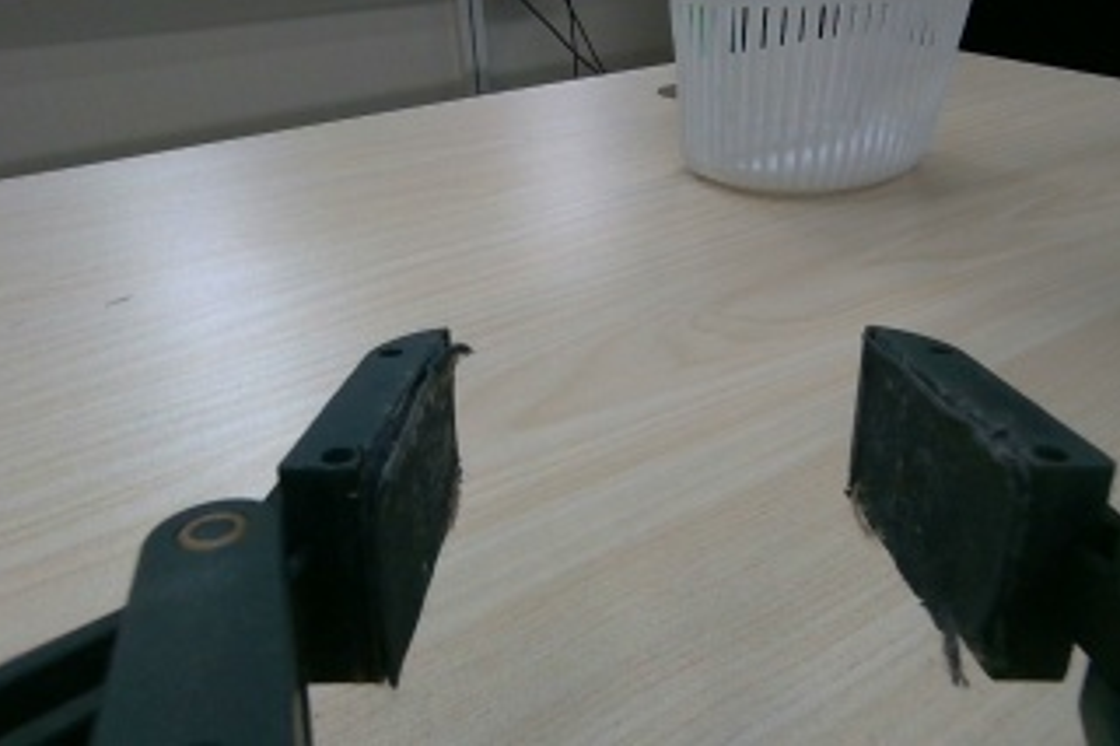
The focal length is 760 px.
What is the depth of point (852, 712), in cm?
13.8
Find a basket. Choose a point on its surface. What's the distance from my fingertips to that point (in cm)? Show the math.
Where the fingertips would meet: at (659, 376), depth: about 11.4 cm
Basket: at (824, 78), depth: about 31.9 cm
Forward = object depth - fingertip depth = 31.9 - 11.4 = 20.5 cm
Right of the fingertips: about 8.7 cm
Down from the fingertips: about -11.1 cm
Straight-line distance = sqrt(forward^2 + right^2 + down^2) = sqrt(20.5^2 + 8.7^2 + (-11.1)^2) = 24.9 cm
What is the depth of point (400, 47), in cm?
161.9
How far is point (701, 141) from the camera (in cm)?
35.9
